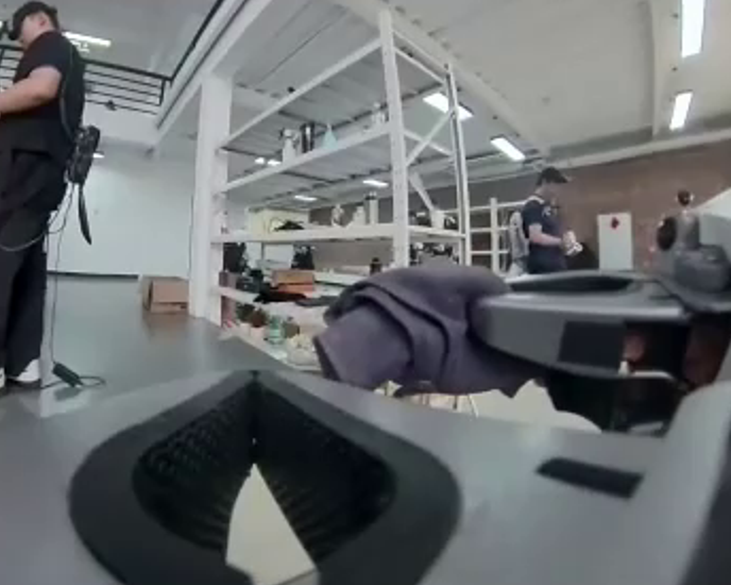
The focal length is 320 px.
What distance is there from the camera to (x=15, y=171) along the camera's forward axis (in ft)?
1.916

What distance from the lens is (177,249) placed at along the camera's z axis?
527.4cm

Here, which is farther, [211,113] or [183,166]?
[183,166]

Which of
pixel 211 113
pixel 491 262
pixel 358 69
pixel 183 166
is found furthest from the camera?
pixel 491 262

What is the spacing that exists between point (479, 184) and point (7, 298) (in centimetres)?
708.3

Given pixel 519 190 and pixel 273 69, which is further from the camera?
pixel 519 190

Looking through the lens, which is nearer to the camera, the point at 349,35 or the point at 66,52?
the point at 66,52

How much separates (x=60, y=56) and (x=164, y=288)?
2.210 m

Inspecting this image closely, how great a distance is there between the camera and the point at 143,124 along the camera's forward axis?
11.917 ft

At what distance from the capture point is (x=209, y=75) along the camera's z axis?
2.287 metres

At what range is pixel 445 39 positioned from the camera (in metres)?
2.526

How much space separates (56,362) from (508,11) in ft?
12.859

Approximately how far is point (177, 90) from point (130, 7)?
11.584ft

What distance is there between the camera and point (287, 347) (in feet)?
7.581

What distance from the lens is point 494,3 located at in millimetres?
2059

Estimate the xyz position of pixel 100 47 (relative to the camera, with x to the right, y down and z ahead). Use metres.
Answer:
(-5.505, -5.318, 4.000)

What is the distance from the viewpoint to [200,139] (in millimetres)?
2431

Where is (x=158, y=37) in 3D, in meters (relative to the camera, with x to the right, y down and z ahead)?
(-4.101, -5.451, 4.408)

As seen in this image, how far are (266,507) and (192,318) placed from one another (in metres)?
2.194

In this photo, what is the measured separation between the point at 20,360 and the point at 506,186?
704.1 centimetres

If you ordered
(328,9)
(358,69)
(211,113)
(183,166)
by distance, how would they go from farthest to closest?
1. (183,166)
2. (211,113)
3. (328,9)
4. (358,69)

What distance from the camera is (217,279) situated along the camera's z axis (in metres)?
2.542

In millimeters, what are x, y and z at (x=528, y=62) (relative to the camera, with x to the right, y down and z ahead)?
(1959, -2286, 2997)
